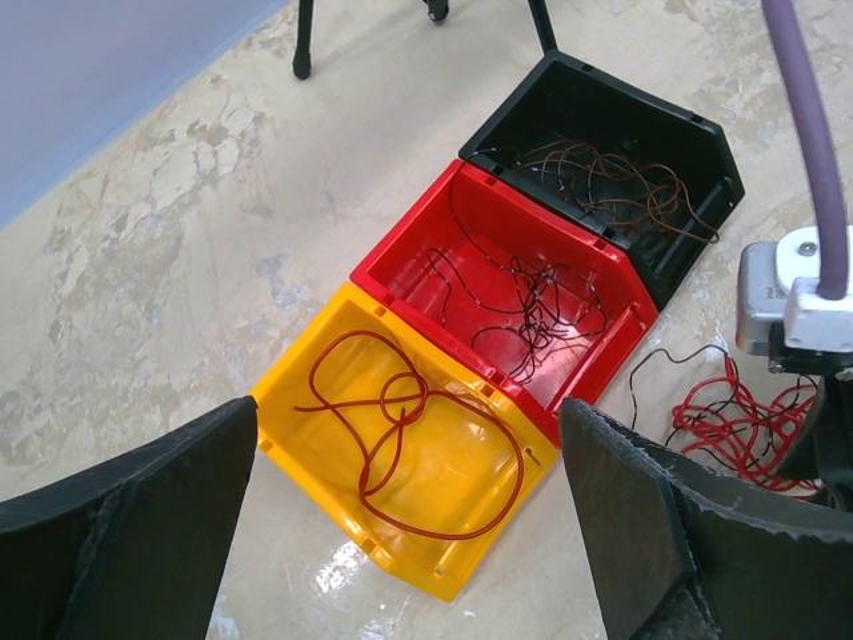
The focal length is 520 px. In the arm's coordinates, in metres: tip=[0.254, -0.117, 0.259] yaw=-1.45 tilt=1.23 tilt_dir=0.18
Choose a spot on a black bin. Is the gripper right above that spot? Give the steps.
Black bin: at (600, 100)
Going straight down, the gripper lands at: (474, 483)
Offset right in the image ≈ 0.112 m
Offset up in the image ≈ 0.273 m
Image right, in the arm's axes = (cos(yaw), sin(yaw)) = (cos(-1.45), sin(-1.45)) = (0.121, -0.993)
Image up, in the arm's axes = (-sin(yaw), cos(yaw)) = (0.993, 0.121)
Move = offset right × image right + offset up × image up = 0.112 × (0.121, -0.993) + 0.273 × (0.993, 0.121) = (0.285, -0.078) m
New position = tip + move = (0.254, -0.117) + (0.285, -0.078) = (0.539, -0.195) m
Length of the move = √(0.285² + (-0.078)²) = 0.295 m
Lined up (within 0.02 m)? 0.295 ≥ 0.02, so no
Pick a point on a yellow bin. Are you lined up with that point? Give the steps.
Yellow bin: at (440, 467)
Going straight down, the gripper lands at: (474, 483)
Offset right in the image ≈ -0.024 m
Offset up in the image ≈ 0.012 m
Image right, in the arm's axes = (cos(yaw), sin(yaw)) = (cos(-1.45), sin(-1.45)) = (0.121, -0.993)
Image up, in the arm's axes = (-sin(yaw), cos(yaw)) = (0.993, 0.121)
Move = offset right × image right + offset up × image up = -0.024 × (0.121, -0.993) + 0.012 × (0.993, 0.121) = (0.009, 0.025) m
New position = tip + move = (0.254, -0.117) + (0.009, 0.025) = (0.263, -0.092) m
Length of the move = √(0.009² + 0.025²) = 0.027 m
Lined up (within 0.02 m)? 0.027 ≥ 0.02, so no
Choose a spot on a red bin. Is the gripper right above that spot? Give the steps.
Red bin: at (400, 254)
Going straight down, the gripper lands at: (474, 483)
Offset right in the image ≈ -0.043 m
Offset up in the image ≈ 0.153 m
Image right, in the arm's axes = (cos(yaw), sin(yaw)) = (cos(-1.45), sin(-1.45)) = (0.121, -0.993)
Image up, in the arm's axes = (-sin(yaw), cos(yaw)) = (0.993, 0.121)
Move = offset right × image right + offset up × image up = -0.043 × (0.121, -0.993) + 0.153 × (0.993, 0.121) = (0.147, 0.061) m
New position = tip + move = (0.254, -0.117) + (0.147, 0.061) = (0.401, -0.056) m
Length of the move = √(0.147² + 0.061²) = 0.159 m
Lined up (within 0.02 m)? 0.159 ≥ 0.02, so no
